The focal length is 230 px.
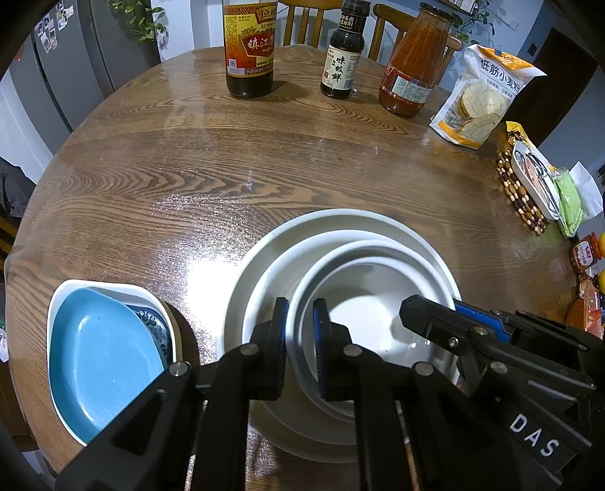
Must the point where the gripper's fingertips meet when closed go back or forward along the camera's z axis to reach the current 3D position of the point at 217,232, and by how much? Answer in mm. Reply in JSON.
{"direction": "forward", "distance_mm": 50}

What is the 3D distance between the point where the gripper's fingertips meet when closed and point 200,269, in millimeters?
89

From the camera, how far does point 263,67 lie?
21.8 cm

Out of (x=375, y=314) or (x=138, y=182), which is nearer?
(x=375, y=314)

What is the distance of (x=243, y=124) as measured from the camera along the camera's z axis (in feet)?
0.777

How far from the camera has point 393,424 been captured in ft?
0.142

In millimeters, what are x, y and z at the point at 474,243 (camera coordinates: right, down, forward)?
(193, -3, 210)

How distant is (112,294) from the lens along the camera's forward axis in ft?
0.408

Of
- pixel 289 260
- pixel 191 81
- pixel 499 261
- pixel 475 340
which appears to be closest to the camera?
pixel 475 340

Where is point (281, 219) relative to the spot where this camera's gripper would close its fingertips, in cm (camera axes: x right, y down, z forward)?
(-1.8, -5.7, 6.1)

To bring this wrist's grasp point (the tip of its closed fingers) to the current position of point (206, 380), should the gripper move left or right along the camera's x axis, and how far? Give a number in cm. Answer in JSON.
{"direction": "left", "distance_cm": 3.4}

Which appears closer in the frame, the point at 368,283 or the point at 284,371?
the point at 284,371

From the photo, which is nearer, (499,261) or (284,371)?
(284,371)

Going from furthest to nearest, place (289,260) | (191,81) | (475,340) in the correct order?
(191,81)
(289,260)
(475,340)

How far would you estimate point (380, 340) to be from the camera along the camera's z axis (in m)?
0.125

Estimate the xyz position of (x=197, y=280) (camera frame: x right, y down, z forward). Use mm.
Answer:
(-81, 25, 163)

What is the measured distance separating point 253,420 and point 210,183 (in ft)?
0.628

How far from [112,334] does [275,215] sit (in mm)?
170

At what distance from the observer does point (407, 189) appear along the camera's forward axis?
225 millimetres

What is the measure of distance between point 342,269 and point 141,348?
0.148 m

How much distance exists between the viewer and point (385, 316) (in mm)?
129

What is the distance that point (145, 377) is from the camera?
0.118 m

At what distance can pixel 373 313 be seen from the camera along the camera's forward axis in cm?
13.1

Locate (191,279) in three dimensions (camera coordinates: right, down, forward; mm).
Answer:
(-86, 25, 163)

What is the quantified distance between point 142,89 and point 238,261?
39.6 centimetres

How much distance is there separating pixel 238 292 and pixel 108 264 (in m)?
0.152

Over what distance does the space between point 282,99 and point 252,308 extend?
0.278 m
